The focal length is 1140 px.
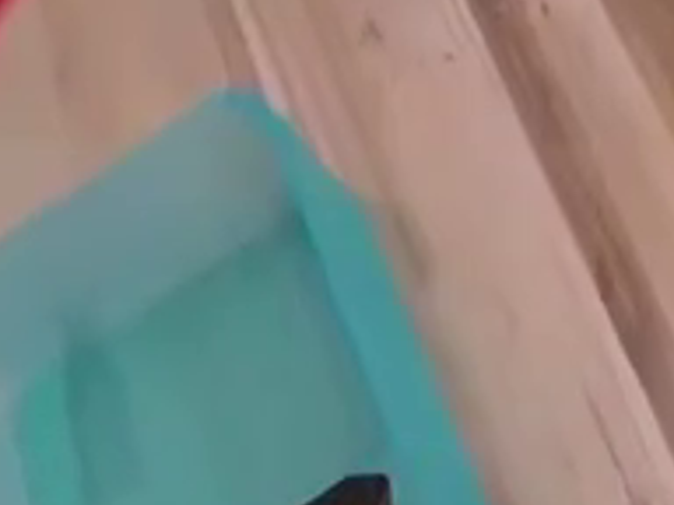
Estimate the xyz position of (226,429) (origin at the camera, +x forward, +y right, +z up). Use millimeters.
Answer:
(427, -38, -65)

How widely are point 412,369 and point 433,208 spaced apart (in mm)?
65

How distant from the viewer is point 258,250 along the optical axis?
1.450ft

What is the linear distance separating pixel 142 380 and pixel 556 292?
0.17 meters

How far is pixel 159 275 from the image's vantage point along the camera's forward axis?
0.45 meters

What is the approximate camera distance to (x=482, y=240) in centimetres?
39.5

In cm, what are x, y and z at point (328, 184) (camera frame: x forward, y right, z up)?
(40.0, -0.1, 2.3)

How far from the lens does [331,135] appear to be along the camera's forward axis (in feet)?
1.45

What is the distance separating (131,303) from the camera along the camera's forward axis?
0.46 metres

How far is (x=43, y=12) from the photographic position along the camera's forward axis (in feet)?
1.78

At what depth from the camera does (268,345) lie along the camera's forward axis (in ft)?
1.41

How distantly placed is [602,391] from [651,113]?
0.10 meters

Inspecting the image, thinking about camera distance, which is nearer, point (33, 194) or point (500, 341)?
point (500, 341)

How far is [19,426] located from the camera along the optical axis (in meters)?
0.48

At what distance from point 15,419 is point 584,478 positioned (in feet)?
0.78

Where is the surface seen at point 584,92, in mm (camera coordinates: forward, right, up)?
(392, 86, 56)

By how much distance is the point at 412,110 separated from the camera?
42.6cm

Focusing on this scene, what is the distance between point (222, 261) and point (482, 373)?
4.69 inches

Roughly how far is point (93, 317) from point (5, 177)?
0.10 metres

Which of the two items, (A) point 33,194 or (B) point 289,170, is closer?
(B) point 289,170
